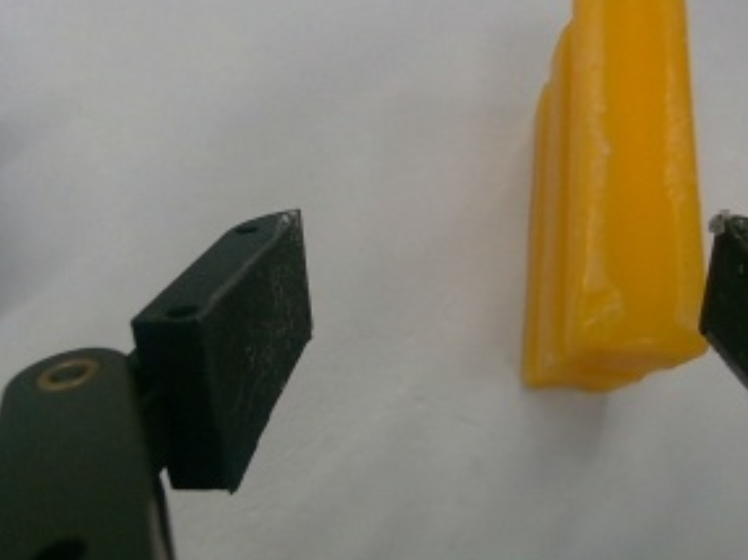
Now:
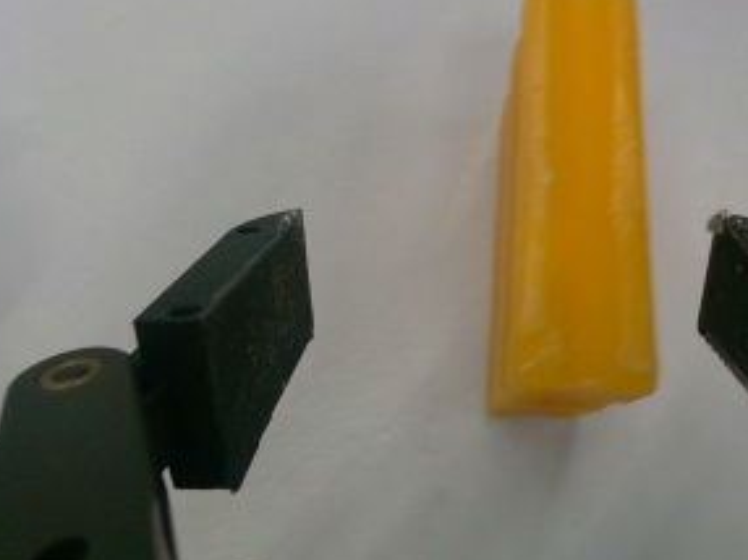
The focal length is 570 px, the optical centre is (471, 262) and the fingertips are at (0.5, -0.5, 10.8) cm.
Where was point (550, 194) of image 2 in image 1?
[608, 165]
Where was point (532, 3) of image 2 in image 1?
out of view
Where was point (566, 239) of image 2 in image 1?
[624, 207]
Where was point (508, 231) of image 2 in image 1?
[556, 206]
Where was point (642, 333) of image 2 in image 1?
[695, 296]
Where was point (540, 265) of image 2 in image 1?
[601, 229]
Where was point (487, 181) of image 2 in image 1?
[522, 167]
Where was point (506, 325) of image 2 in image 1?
[558, 291]
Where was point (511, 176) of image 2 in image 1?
[559, 154]
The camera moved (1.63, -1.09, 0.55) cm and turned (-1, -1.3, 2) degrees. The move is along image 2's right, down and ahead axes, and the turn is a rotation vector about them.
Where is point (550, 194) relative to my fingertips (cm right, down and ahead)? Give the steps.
Match in image 1: (608, 165)
Lens distortion: small
With the camera's turn undone = (608, 165) rotated by (1, 1.3, -2) degrees = (619, 149)
Disparity in x = 619 - 550 = 69 px
Pixels from centre = 619 - 471 = 148 px
Depth = (focal length * move right - pixels from centre * move ahead) / disparity = (570 * 1.63 - 148 * 0.55) / 69 = (929.1 - 81.4) / 69 = 847.7 / 69 = 12.3 cm
Right of the camera = (x - centre x) * depth / focal length = (550 - 471) * 12.3 / 570 = 1.7 cm
Down from the camera = (y - centre y) * depth / focal length = (194 - 262) * 12.3 / 570 = -1.5 cm
From the fingertips = (right, down, depth) - fingertips = (1.7, -1.5, 12.3) - (0.5, -0.5, 10.8) = (1.2, -1.0, 1.5) cm
Would closing now pinch that exact spot? no
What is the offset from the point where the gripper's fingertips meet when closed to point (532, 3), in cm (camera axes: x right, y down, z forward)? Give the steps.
Match in image 1: out of view, so can't triangulate
Depth ≈ 14.5 cm
Right of the camera = (x - centre x) * depth / focal length = (532 - 471) * 14.5 / 570 = 1.6 cm
Down from the camera = (y - centre y) * depth / focal length = (3 - 262) * 14.5 / 570 = -6.6 cm
From the fingertips = (right, down, depth) - fingertips = (1.6, -6.6, 14.5) - (0.5, -0.5, 10.8) = (1.1, -6.1, 3.7) cm
Would closing now pinch that exact spot? no
